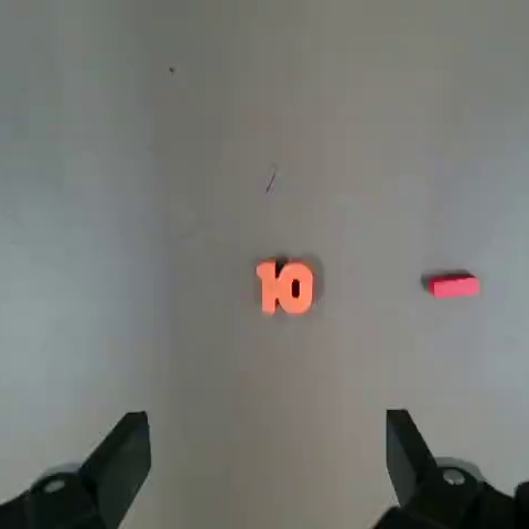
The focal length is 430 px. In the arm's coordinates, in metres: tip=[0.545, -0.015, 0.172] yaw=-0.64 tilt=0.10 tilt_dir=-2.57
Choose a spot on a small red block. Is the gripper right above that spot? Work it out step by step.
Small red block: pixel (453, 285)
Where the gripper would land: (290, 297)
Error right in the picture ≈ 0.115 m
Error up in the picture ≈ 0.007 m
Picture right, in the arm's axes = (cos(yaw), sin(yaw)) = (cos(-0.64), sin(-0.64)) = (0.802, -0.597)
Picture up, in the arm's axes = (-sin(yaw), cos(yaw)) = (0.597, 0.802)
Move = error right · picture right + error up · picture up = 0.115 · (0.802, -0.597) + 0.007 · (0.597, 0.802) = (0.096, -0.063) m
Goal = tip + move = (0.545, -0.015) + (0.096, -0.063) = (0.641, -0.078) m
Distance to move = √(0.096² + (-0.063)²) = 0.115 m
Lined up (within 0.02 m)? 0.115 ≥ 0.02, so no
